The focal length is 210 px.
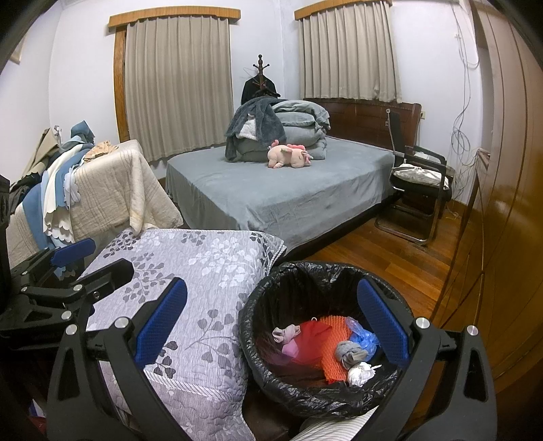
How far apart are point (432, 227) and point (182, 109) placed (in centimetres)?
295.5

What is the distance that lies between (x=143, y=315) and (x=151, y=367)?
0.333 metres

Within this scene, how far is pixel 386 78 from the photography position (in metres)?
1.642

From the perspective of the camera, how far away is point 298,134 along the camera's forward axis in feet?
4.765

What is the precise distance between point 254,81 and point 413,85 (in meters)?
2.151

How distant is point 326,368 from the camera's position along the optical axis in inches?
12.88

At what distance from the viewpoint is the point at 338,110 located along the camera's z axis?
2339mm

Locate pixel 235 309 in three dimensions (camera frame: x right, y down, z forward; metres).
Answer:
(-0.077, 0.177, 0.394)

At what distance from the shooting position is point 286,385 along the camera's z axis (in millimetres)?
225

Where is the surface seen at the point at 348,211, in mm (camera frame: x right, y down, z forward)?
(500, -70, 1316)

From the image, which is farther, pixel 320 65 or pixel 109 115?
pixel 320 65

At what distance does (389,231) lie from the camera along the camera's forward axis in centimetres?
143.1

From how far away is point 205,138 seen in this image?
259.0 centimetres

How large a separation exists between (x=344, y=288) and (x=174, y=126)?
2.691 meters

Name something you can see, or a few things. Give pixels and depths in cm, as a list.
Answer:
- lined bin (261, 299): 38.9 cm

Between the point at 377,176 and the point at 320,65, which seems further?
the point at 320,65

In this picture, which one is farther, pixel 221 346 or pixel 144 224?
pixel 144 224

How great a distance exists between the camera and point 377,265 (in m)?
1.159
